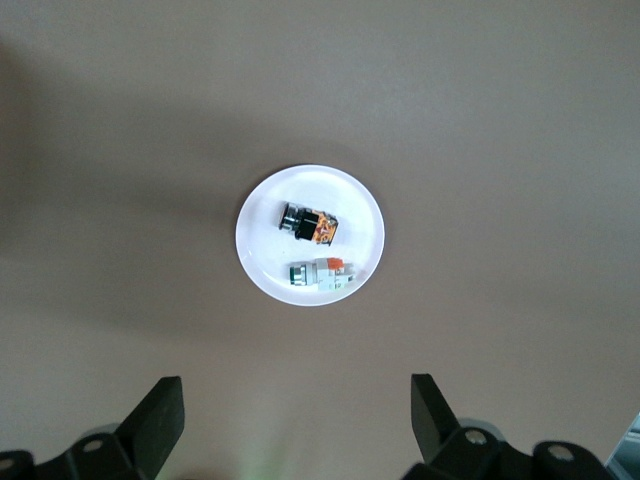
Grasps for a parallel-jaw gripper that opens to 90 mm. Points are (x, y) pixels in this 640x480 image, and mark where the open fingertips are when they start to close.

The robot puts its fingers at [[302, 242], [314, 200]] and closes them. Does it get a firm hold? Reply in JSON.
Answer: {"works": true}

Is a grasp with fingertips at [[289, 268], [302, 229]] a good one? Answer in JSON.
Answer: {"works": false, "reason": "finger_hits_object"}

